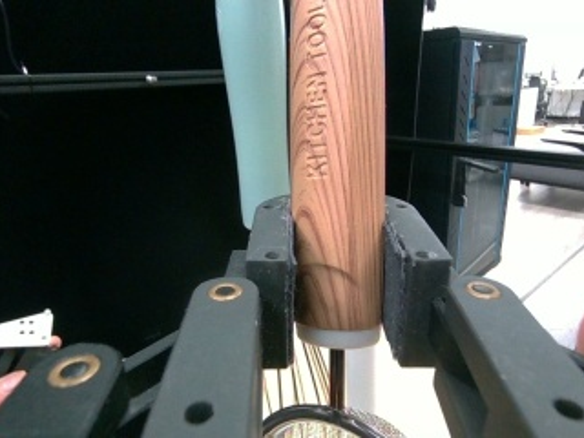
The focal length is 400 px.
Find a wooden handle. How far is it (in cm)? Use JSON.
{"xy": [336, 165], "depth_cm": 9.1}
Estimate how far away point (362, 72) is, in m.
0.091
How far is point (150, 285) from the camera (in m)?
1.248
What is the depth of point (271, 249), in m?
0.081
